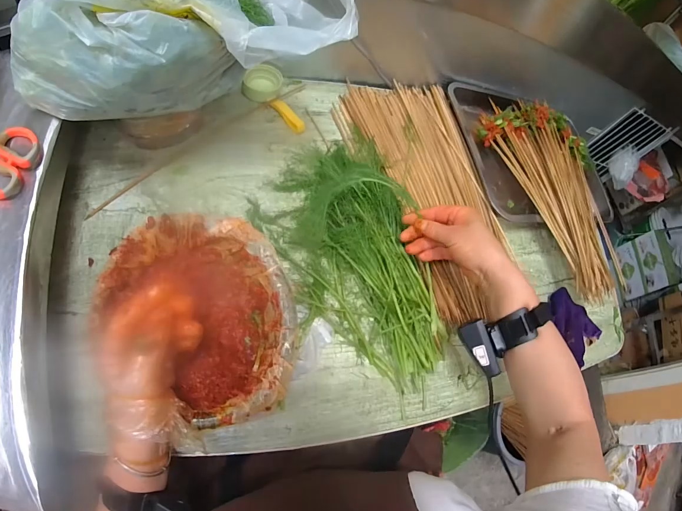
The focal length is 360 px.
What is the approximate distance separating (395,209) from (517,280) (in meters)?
0.192

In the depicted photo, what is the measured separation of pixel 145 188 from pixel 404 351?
15.28 inches

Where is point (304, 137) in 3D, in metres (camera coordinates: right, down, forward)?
(-0.053, -0.171, 0.504)

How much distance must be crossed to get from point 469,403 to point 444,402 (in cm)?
4.5

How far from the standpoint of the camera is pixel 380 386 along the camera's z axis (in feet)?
1.366

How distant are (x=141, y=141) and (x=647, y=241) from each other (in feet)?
7.806

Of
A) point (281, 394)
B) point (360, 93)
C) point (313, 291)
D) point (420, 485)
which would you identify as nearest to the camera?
point (420, 485)

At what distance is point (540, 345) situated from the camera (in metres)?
0.325

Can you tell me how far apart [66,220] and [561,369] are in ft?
1.987

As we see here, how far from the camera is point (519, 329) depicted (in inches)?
13.49

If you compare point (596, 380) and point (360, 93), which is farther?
point (596, 380)

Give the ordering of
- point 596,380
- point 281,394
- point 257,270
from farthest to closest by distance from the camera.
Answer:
point 596,380, point 257,270, point 281,394

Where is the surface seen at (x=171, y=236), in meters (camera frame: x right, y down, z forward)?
(-0.178, -0.020, 0.350)

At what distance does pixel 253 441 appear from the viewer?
1.161ft

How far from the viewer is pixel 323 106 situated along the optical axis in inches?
21.20

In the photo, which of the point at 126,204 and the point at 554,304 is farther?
the point at 554,304

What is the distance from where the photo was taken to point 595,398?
1.108 m

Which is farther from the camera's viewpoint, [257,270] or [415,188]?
[415,188]

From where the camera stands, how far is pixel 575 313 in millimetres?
503

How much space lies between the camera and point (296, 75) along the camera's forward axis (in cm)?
54.3

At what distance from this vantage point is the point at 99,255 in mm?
368

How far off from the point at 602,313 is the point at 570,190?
0.849 ft

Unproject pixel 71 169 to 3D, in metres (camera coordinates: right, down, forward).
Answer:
(-0.369, -0.119, 0.385)
